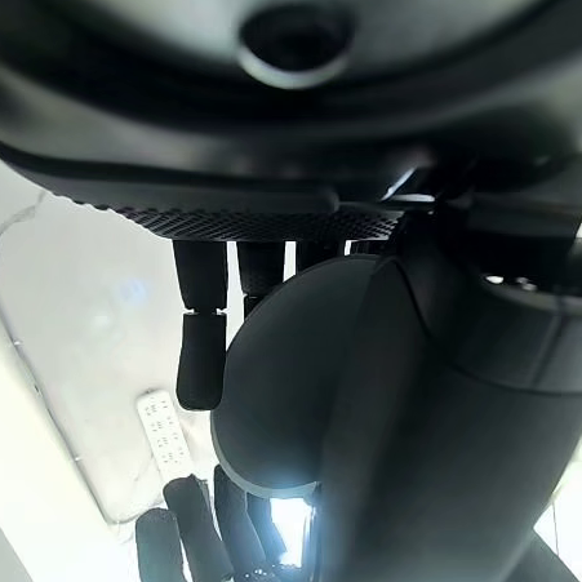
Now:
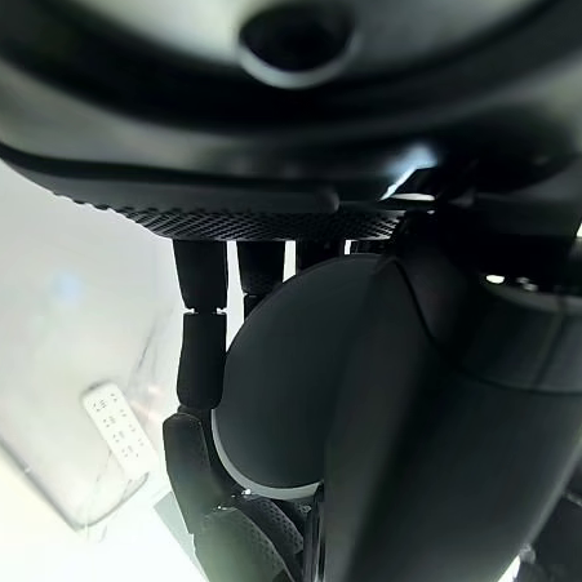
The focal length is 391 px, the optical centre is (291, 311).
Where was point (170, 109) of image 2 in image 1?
on the gripper
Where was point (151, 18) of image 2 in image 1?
moved
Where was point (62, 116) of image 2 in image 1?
on the gripper
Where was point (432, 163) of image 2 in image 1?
on the gripper
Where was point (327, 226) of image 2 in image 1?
on the gripper
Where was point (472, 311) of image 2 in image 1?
on the gripper
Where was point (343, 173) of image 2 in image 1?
on the gripper
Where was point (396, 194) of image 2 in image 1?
on the gripper
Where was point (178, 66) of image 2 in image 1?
on the gripper
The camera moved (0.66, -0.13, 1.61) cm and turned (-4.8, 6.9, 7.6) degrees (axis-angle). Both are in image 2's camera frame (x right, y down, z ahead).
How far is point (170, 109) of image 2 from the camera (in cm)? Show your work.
Same point in image 1: it moves with the camera, so can't triangulate
Depth ~ 6.0 cm
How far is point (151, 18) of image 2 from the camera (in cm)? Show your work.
Same point in image 1: it moved, so can't triangulate
Depth ~ 7.0 cm
